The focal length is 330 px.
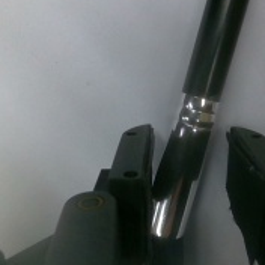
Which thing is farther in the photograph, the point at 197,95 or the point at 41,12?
the point at 41,12

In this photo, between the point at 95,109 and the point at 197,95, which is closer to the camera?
the point at 197,95

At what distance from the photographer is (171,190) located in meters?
0.09

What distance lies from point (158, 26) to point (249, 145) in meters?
0.05

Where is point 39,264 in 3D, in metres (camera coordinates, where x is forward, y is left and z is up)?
(0.061, 0.017, -0.024)

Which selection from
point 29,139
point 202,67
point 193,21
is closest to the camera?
point 202,67

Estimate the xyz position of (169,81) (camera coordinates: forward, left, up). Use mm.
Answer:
(109, -13, 17)

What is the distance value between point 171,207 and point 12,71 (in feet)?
0.25

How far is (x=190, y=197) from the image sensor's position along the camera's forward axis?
0.09m

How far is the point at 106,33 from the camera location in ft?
0.36

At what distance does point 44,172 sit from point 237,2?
0.294 feet

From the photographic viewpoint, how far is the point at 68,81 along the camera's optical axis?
0.12 m

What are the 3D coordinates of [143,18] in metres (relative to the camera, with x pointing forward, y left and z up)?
(0.107, -0.004, 0.037)

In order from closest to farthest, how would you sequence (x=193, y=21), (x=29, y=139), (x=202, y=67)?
(x=202, y=67) < (x=193, y=21) < (x=29, y=139)

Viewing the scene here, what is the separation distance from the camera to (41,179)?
12.8cm

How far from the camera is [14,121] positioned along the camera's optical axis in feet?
0.41

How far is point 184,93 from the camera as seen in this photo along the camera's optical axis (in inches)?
3.44

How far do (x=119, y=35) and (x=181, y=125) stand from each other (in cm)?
4.2

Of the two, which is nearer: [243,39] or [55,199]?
[243,39]

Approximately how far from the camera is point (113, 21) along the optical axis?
0.361ft

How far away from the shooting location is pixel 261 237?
0.07m

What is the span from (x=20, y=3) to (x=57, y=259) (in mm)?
96

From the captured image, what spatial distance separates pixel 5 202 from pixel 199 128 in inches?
3.47
